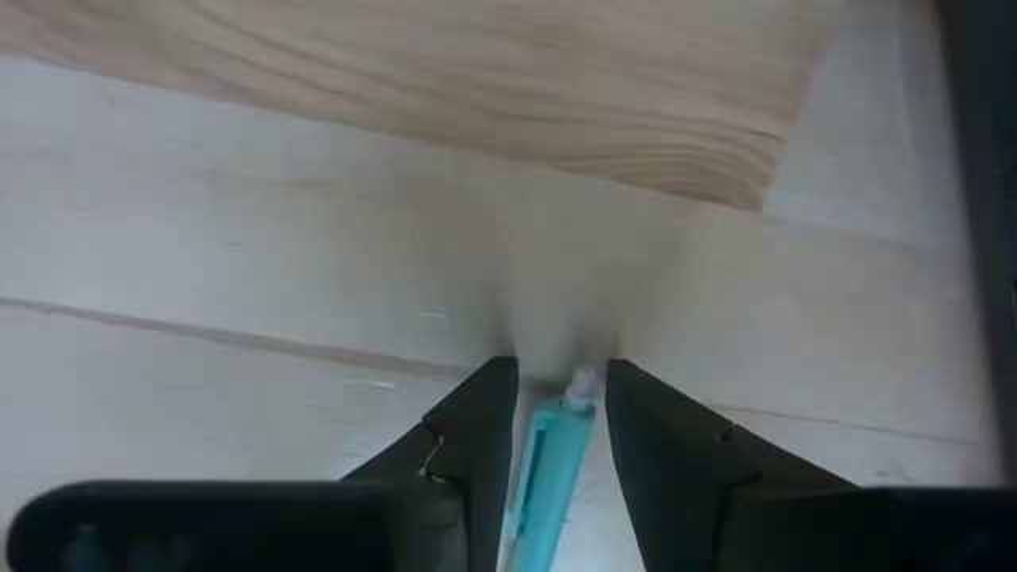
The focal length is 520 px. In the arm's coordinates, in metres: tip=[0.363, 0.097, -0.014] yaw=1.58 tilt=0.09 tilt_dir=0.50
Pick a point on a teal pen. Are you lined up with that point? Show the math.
Teal pen: at (563, 415)
Where the gripper would land: (559, 377)
Error right in the picture ≈ 0.001 m
Error up in the picture ≈ -0.008 m
Picture right, in the arm's axes = (cos(yaw), sin(yaw)) = (cos(1.58), sin(1.58)) = (-0.009, 1.000)
Picture up, in the arm's axes = (-sin(yaw), cos(yaw)) = (-1.000, -0.009)
Move = error right × picture right + error up × picture up = 0.001 × (-0.009, 1.000) + (-0.008) × (-1.000, -0.009) = (0.008, 0.001) m
Goal = tip + move = (0.363, 0.097) + (0.008, 0.001) = (0.371, 0.098) m
Distance to move = √(0.008² + 0.001²) = 0.008 m
Lined up (within 0.02 m)? 0.008 < 0.02, so yes
